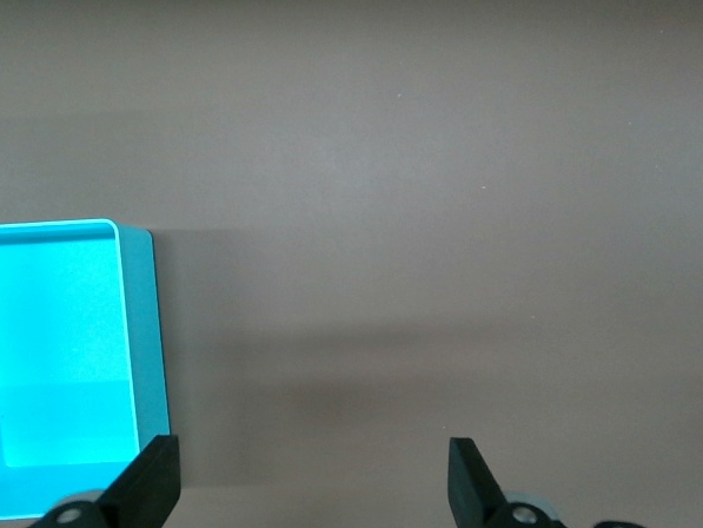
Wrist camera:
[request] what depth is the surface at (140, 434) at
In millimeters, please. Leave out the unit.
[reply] 480
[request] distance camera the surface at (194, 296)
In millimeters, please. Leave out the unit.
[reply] 569
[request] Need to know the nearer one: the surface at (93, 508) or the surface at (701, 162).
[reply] surface at (93, 508)
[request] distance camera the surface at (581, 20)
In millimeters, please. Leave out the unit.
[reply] 542
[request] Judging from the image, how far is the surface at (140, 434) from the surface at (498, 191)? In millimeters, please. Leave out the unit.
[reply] 493
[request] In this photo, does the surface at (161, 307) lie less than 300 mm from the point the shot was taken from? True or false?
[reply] false
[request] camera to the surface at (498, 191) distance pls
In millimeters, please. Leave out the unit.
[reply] 558
